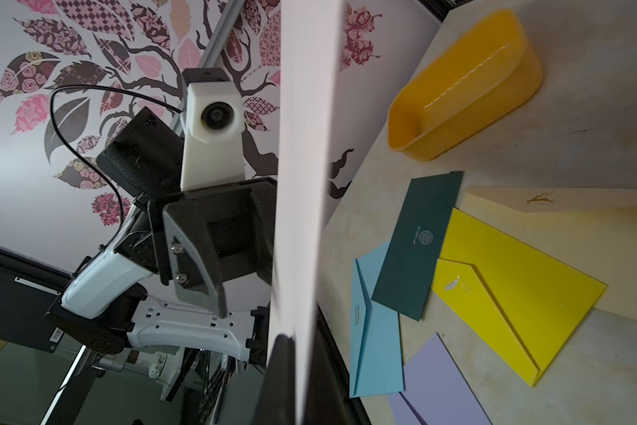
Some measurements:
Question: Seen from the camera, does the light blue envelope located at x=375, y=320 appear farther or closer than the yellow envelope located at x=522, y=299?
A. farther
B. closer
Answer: A

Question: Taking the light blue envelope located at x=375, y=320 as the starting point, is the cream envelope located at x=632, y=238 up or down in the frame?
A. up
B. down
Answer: A

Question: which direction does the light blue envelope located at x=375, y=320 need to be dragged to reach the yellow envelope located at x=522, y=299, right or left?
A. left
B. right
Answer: B

